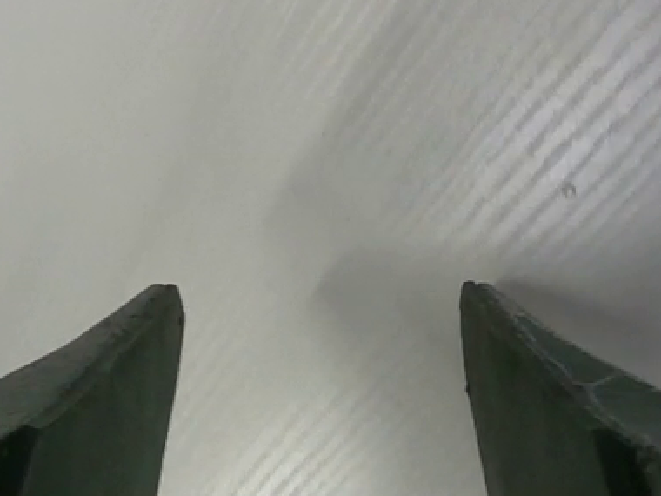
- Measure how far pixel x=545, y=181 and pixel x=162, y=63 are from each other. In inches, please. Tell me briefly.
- approx 4.3 inches
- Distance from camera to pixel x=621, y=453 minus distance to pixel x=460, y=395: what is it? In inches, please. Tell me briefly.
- Something like -3.7 inches.
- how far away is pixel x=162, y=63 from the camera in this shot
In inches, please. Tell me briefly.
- Approximately 7.9 inches.
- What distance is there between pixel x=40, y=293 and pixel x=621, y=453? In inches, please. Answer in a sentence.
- My estimate is 8.3 inches.
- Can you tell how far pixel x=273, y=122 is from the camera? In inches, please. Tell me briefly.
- Around 7.2 inches.
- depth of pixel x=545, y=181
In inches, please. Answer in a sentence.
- The depth is 5.8 inches.
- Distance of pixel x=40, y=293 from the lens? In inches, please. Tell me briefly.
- Around 9.6 inches.
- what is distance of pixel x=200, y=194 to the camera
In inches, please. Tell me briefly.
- Depth: 7.8 inches.
